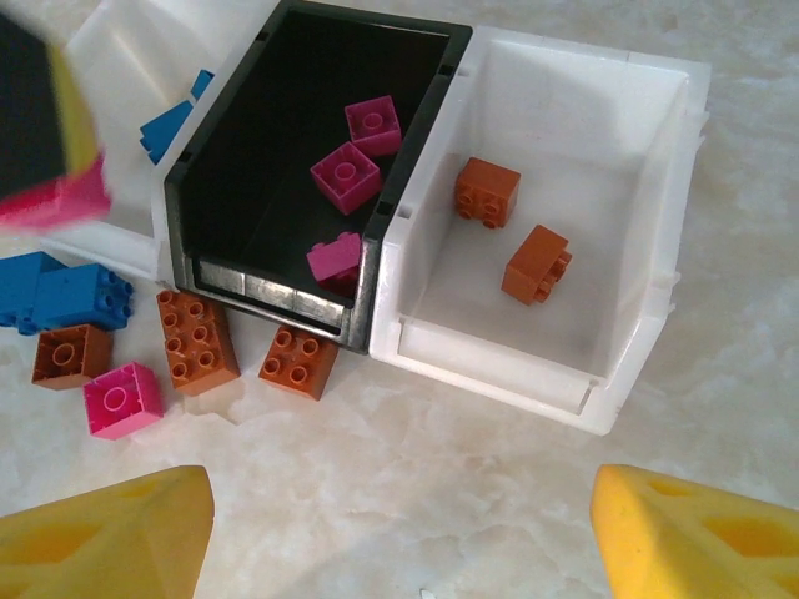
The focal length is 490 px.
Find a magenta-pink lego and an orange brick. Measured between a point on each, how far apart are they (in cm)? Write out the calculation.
Magenta-pink lego: at (122, 398), depth ≈ 27.2 cm
Orange brick: at (297, 365), depth ≈ 26.7 cm
Offset in the image plane ≈ 10.1 cm
Depth offset = 27.2 - 26.7 = 0.5 cm
Straight-line distance = sqrt(offset in the image plane^2 + depth offset^2) = sqrt(10.1^2 + 0.5^2) = 10.1 cm
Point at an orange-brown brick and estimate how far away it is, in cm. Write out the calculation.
Location: (487, 187)
Edge pixels: (457, 183), (515, 204)
Size in pixels = sqrt((515 - 457)^2 + (204 - 183)^2) = 62 px
Real size ≈ 3.5 cm
Depth = focal length * real size / size in pixels = 490 * 3.5 / 62 = 27.7 cm
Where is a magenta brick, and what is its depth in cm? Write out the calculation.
Location: (372, 121)
Edge pixels: (351, 134), (398, 122)
Size in pixels = sqrt((398 - 351)^2 + (134 - 122)^2) = 49 px
Real size ≈ 3.2 cm
Depth = focal length * real size / size in pixels = 490 * 3.2 / 49 = 32.0 cm
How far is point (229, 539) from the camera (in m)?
0.254
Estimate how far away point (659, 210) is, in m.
0.212
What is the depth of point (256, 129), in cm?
29.5
